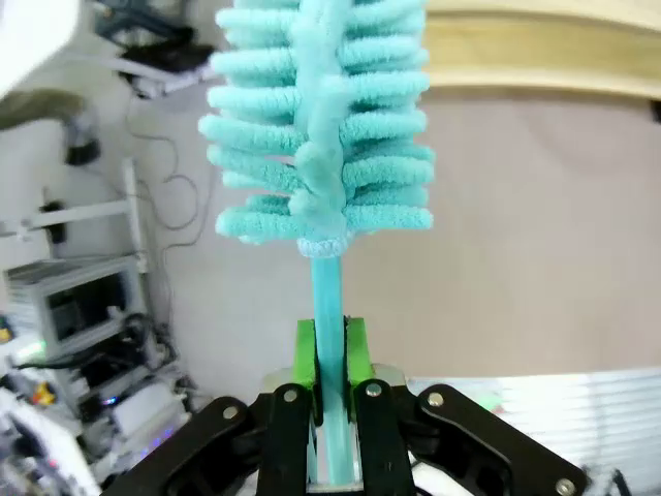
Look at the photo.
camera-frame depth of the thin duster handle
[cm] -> around 11.8 cm
